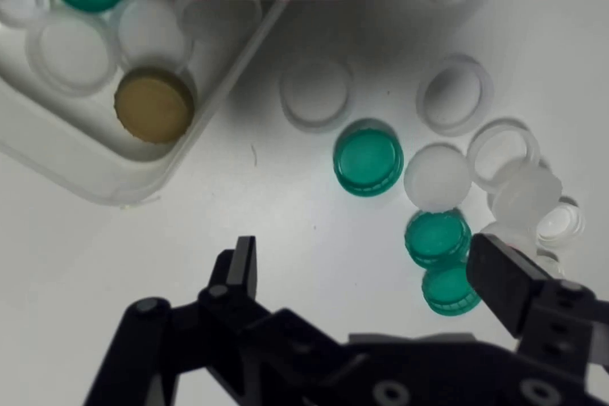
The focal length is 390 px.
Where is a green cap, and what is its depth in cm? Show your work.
Position in the image: (367, 154)
Edge pixels: (334, 162), (402, 162)
Size in pixels = 402 - 334 = 68 px
True size ≈ 4.1 cm
Distance = focal length × true size / size in pixels = 390 × 4.1 / 68 = 23.5 cm
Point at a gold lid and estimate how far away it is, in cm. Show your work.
Position in the image: (154, 101)
Edge pixels: (140, 138), (168, 72)
Size in pixels = √((168 - 140)² + (138 - 72)²) = 72 px
True size ≈ 3.8 cm
Distance = focal length × true size / size in pixels = 390 × 3.8 / 72 = 20.6 cm
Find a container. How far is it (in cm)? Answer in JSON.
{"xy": [58, 131], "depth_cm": 21.1}
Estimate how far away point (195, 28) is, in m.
0.193
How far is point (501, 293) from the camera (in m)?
0.134
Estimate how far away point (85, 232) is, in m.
0.242
